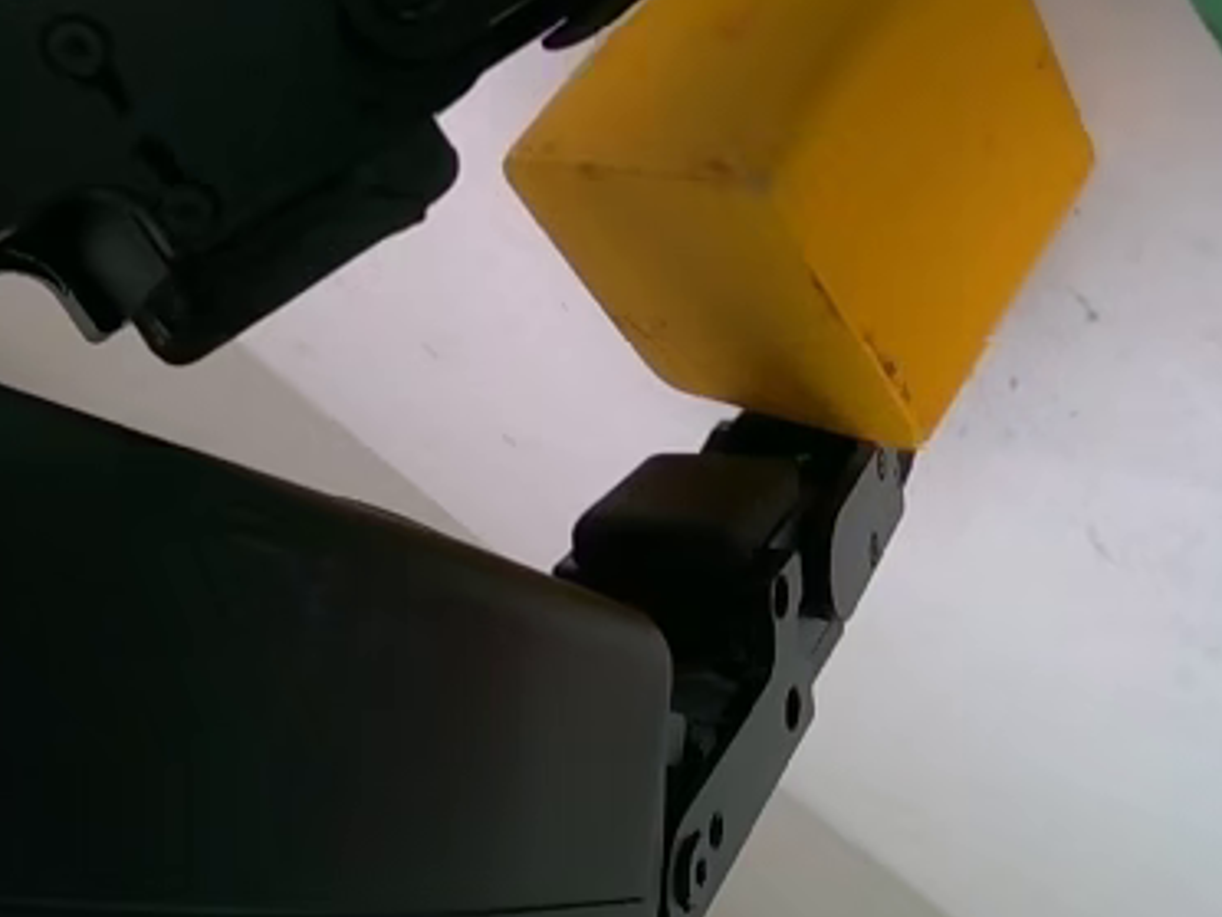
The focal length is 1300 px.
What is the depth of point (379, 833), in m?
0.072
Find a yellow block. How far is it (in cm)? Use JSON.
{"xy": [809, 208], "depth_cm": 14.1}
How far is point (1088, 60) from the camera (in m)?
0.166
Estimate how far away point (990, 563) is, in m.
0.307
